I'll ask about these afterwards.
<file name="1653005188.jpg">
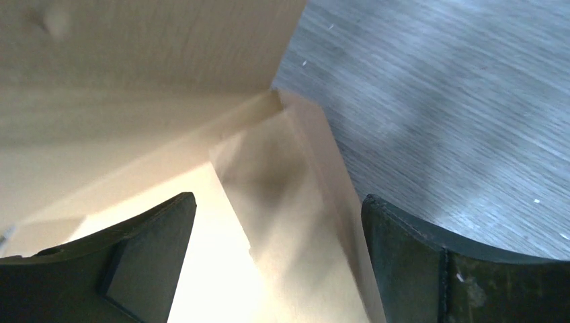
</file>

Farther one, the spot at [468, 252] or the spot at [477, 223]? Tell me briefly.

That would be the spot at [477, 223].

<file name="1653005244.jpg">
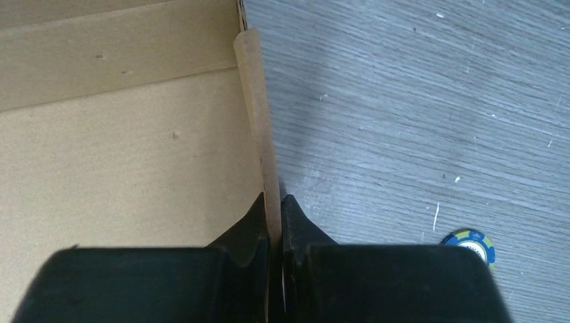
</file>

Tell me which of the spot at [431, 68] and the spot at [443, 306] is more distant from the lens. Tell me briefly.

The spot at [431, 68] lies farther out.

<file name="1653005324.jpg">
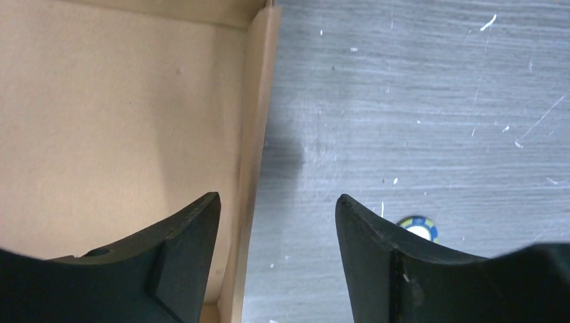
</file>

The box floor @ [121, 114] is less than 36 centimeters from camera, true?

yes

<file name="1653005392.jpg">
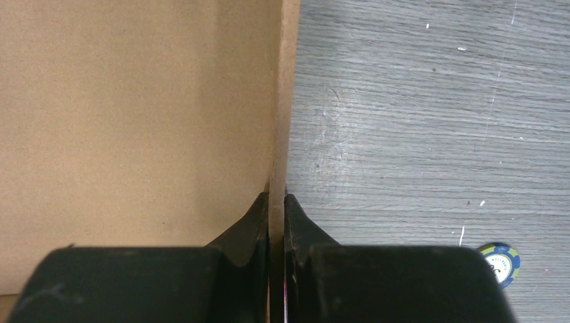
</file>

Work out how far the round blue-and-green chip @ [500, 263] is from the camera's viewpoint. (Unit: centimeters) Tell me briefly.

Around 18.6 centimeters.

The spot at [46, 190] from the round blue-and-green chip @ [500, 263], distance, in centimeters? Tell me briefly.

Approximately 26.4 centimeters.

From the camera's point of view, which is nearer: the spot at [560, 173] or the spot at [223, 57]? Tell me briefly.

The spot at [223, 57] is closer.

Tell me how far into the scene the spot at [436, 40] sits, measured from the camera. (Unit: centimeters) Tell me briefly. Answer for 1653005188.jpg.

It's 16.1 centimeters away.

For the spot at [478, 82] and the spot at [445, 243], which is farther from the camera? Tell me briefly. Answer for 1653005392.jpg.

I think the spot at [445, 243].

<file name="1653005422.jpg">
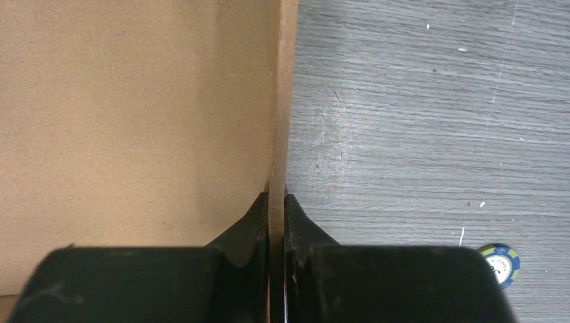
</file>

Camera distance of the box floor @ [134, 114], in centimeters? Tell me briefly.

13.1 centimeters.

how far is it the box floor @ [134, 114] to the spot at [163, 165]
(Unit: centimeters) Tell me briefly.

roughly 2.6 centimeters

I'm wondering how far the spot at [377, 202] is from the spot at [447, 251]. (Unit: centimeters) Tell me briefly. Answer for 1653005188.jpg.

I'd say 5.3 centimeters.

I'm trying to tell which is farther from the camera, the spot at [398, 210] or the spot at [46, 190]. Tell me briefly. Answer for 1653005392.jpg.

The spot at [398, 210] is deeper.

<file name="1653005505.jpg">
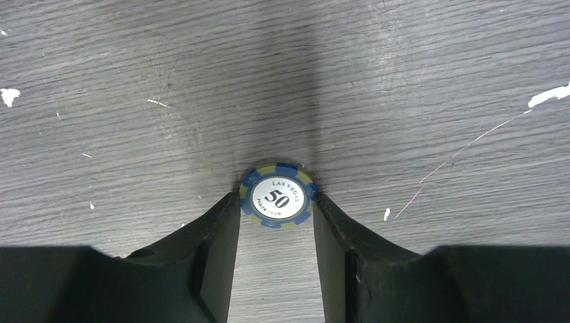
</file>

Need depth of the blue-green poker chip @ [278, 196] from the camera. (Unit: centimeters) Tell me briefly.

That's 14.6 centimeters.

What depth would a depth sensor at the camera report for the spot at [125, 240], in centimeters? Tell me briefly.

It's about 17.1 centimeters away.

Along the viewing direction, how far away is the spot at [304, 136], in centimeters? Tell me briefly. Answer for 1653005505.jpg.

13.2 centimeters from the camera.

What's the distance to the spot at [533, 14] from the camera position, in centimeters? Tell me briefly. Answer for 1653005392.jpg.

Maybe 13.9 centimeters.

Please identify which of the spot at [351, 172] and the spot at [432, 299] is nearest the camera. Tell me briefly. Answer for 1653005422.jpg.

The closer one is the spot at [432, 299].

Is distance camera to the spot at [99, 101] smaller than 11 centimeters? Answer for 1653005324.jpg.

no

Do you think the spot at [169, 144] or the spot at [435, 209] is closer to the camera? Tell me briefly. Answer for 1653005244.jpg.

I'd say the spot at [169, 144].

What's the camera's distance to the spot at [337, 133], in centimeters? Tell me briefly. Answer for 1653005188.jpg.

Approximately 18.9 centimeters.

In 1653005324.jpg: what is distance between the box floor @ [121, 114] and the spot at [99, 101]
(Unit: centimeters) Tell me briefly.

It's about 1.3 centimeters.

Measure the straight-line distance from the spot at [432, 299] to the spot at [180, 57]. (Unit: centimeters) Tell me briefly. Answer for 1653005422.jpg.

I get 12.7 centimeters.

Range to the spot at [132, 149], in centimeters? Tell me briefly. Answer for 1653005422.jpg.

Close to 13.6 centimeters.

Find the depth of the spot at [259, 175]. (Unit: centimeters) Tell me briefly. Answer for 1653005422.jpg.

Around 14.6 centimeters.

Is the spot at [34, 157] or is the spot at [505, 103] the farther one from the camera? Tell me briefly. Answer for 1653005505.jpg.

The spot at [34, 157] is deeper.

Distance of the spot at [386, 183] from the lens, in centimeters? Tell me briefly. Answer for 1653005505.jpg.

That's 14.4 centimeters.

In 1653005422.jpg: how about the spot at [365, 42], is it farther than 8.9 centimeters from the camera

yes

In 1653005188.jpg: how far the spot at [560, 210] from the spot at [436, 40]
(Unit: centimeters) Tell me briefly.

Around 11.0 centimeters, point to point.

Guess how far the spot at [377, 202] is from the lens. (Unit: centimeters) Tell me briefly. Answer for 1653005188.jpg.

Approximately 12.7 centimeters.

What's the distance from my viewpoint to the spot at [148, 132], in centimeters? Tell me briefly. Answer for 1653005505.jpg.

Somewhere near 13.3 centimeters.

